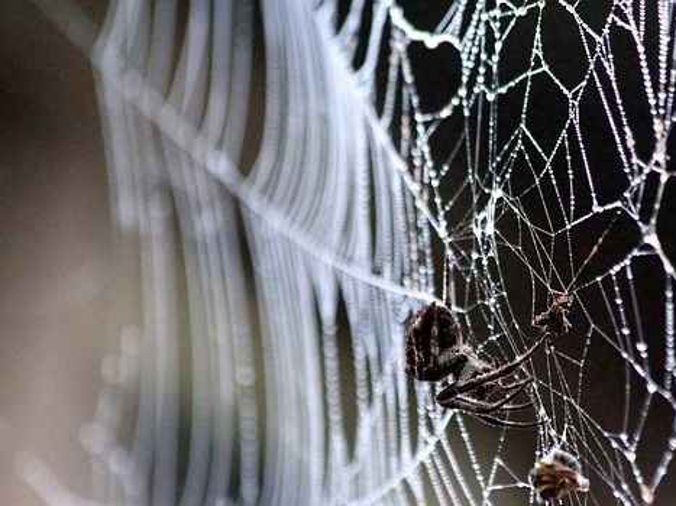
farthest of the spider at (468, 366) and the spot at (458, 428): The spot at (458, 428)
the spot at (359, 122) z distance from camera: 32 cm
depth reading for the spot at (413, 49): 29 cm
